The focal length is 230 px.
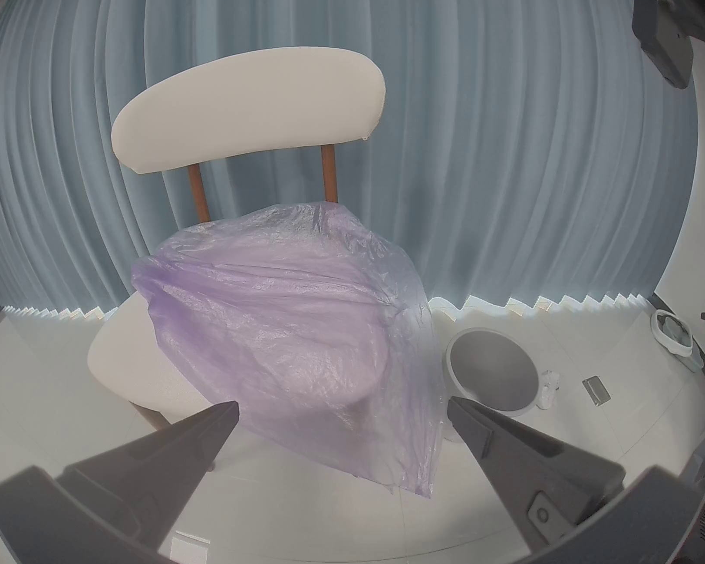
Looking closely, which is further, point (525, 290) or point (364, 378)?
point (525, 290)

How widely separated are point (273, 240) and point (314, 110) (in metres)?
0.218

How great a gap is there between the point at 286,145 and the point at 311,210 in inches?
5.70

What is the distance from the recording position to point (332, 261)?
0.975ft

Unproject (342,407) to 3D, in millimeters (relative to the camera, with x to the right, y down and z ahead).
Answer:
(-7, 101, 166)

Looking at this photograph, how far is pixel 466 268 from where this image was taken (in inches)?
29.81

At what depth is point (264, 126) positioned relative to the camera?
0.321 m

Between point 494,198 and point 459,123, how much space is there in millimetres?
247

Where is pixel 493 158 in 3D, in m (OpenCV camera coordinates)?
(0.423, -0.370, 0.566)

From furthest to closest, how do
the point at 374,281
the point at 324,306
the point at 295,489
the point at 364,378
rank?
the point at 295,489
the point at 374,281
the point at 324,306
the point at 364,378

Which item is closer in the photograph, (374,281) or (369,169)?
(374,281)

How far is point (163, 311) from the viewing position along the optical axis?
0.603 ft

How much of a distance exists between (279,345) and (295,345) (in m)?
0.015

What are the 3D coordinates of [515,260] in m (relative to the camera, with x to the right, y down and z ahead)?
(0.613, -0.085, 0.741)

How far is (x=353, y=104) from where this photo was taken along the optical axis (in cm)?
28.8

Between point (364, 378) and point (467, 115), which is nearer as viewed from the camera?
point (364, 378)

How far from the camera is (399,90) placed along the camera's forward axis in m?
0.485

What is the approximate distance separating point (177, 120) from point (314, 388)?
478mm

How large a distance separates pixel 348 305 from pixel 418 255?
51.8cm

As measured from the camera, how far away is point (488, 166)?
587mm

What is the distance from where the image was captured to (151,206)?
0.520 metres

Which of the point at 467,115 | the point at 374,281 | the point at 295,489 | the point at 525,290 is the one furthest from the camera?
the point at 525,290

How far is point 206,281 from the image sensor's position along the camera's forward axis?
236 millimetres
